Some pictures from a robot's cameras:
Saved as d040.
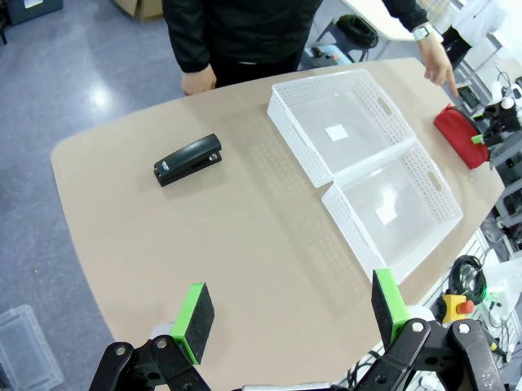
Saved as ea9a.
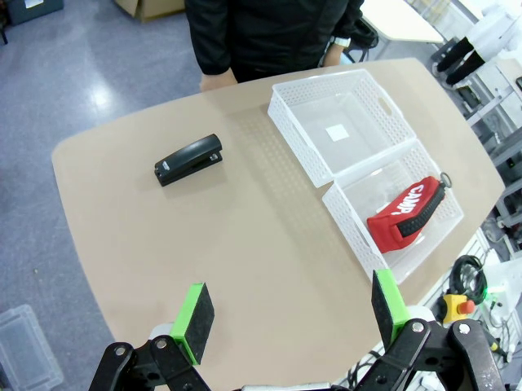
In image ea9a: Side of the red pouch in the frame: right.
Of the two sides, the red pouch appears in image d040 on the right.
